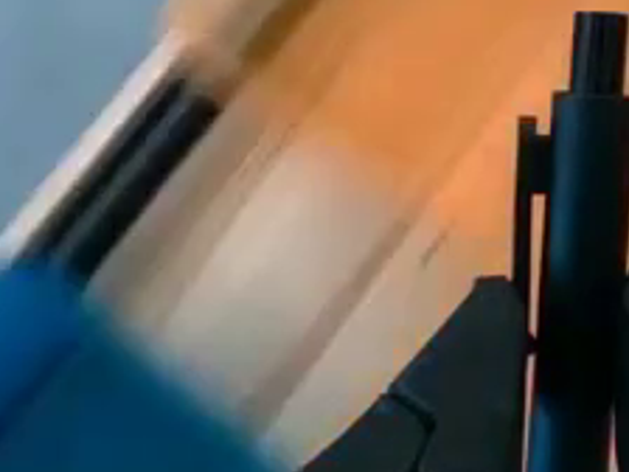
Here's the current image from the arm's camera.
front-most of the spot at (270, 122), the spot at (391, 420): The spot at (391, 420).
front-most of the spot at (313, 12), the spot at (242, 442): The spot at (242, 442).
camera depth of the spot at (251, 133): 0.38m.
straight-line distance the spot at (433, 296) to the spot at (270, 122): 0.10m.
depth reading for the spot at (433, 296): 0.34m.
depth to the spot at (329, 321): 0.35m.
